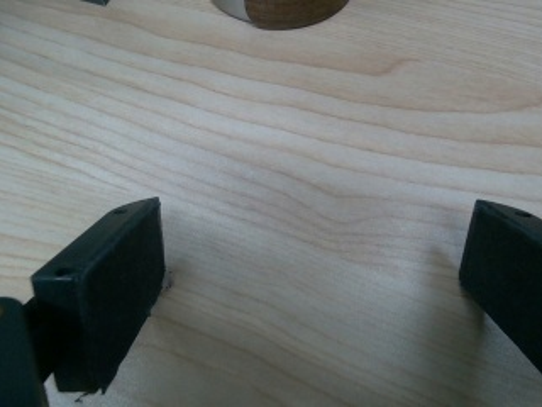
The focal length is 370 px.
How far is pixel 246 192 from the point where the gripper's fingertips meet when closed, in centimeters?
2.1

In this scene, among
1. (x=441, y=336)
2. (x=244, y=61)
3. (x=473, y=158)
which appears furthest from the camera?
(x=244, y=61)

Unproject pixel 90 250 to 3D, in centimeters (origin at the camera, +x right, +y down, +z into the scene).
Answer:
(-3.2, 0.8, 6.6)

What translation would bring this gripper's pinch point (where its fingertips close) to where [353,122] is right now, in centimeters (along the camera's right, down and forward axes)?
(1.8, -3.4, 1.4)

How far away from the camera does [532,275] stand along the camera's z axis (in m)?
0.068

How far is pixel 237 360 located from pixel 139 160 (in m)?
0.070

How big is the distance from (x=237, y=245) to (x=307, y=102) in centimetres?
5.8

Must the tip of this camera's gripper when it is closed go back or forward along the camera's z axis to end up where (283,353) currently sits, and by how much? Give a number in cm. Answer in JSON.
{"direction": "back", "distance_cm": 1.9}

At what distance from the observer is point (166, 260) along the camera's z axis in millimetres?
106

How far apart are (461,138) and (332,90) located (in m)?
0.047

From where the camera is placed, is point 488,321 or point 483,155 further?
point 483,155

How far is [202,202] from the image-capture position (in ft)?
0.373

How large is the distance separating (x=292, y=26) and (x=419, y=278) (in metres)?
0.108

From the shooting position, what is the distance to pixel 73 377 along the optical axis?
0.208ft

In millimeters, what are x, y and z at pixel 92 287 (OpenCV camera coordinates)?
(-30, 14, 62)

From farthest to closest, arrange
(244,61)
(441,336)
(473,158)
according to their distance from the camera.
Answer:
1. (244,61)
2. (473,158)
3. (441,336)

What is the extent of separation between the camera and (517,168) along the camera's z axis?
0.116 meters

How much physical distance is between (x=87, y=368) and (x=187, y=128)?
0.276 feet

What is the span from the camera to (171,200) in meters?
0.114

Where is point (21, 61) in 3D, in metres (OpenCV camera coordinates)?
(-0.097, -0.055, 0.144)

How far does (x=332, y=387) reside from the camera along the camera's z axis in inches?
3.54

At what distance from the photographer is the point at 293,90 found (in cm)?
13.3

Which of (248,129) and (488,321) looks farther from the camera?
(248,129)

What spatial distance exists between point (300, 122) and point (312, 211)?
0.034 meters

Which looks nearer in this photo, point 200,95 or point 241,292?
point 241,292

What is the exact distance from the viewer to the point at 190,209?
0.370 feet

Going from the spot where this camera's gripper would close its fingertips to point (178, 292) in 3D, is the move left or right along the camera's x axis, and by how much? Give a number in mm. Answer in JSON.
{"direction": "left", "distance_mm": 36}
